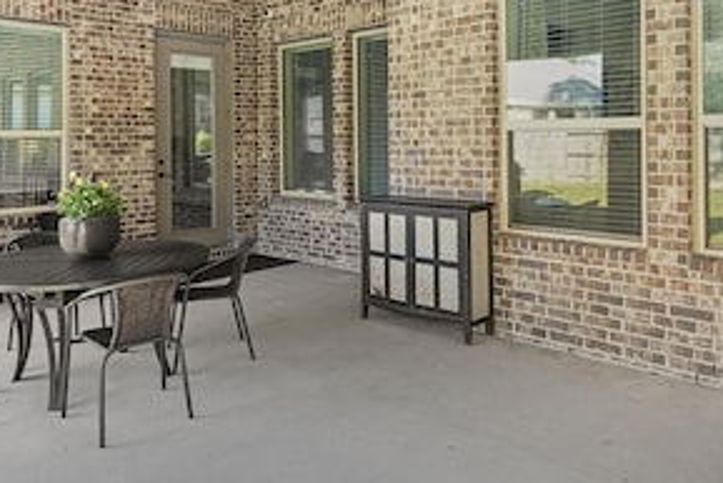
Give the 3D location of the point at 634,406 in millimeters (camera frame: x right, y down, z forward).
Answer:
(1423, 832, 3803)

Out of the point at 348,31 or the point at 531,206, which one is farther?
the point at 348,31

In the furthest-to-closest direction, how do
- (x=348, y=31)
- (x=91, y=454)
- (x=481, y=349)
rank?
1. (x=348, y=31)
2. (x=481, y=349)
3. (x=91, y=454)

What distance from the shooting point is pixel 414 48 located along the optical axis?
5.32 m

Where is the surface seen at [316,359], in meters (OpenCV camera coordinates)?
(-0.27, 0.71, 4.64)

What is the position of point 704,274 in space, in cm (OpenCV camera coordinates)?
(194, 16, 401)

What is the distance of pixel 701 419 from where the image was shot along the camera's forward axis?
3622 millimetres

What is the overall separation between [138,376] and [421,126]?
263 centimetres

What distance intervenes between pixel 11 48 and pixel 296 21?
9.28ft

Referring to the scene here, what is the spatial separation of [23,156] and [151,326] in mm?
3645

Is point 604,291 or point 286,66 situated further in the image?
point 286,66

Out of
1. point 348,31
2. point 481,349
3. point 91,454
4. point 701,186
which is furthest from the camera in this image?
point 348,31

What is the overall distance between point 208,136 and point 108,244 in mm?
4094

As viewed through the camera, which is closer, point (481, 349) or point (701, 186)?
point (701, 186)

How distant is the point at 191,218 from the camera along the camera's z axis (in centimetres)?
792

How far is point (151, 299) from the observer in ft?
11.6

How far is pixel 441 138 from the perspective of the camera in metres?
5.26

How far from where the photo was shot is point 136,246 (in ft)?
14.9

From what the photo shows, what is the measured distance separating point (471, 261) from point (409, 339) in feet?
2.29

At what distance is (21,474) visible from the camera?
3199 mm

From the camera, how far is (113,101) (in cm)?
691

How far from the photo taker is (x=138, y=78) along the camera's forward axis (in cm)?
708

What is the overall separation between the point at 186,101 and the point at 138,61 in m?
0.77
